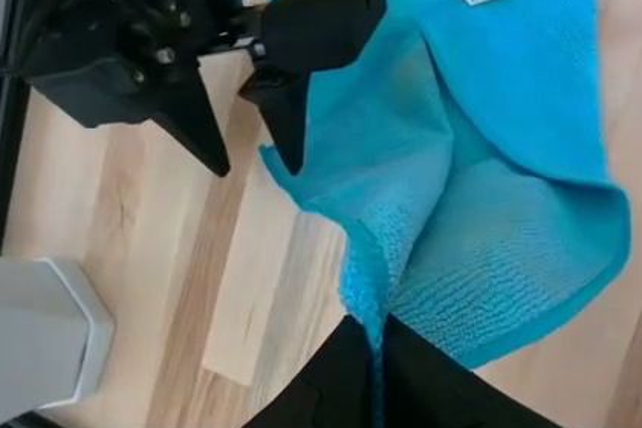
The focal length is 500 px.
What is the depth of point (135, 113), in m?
0.20
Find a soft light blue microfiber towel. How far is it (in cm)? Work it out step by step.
Pixel: (456, 175)
Endpoints: (287, 189), (603, 143)
Span in pixels = sqrt((603 - 287)**2 + (189 - 143)**2) = 319 px
Actual span ~ 19.1 cm
Depth = focal length * actual span / span in pixels = 500 * 19.1 / 319 = 29.9 cm
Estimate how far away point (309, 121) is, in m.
0.33
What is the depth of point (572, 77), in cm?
28.0
